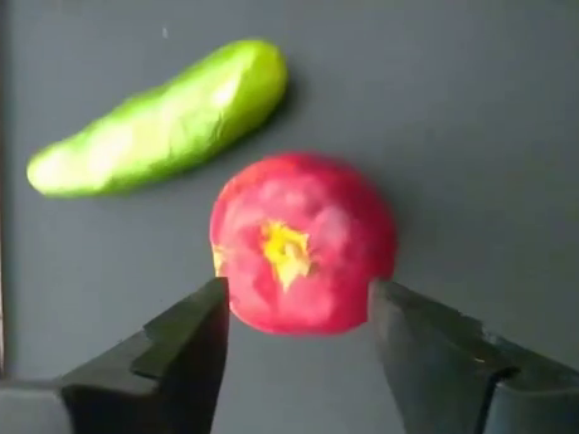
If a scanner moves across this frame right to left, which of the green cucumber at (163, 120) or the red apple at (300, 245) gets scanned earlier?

the red apple

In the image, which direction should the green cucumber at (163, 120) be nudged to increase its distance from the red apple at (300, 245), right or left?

left

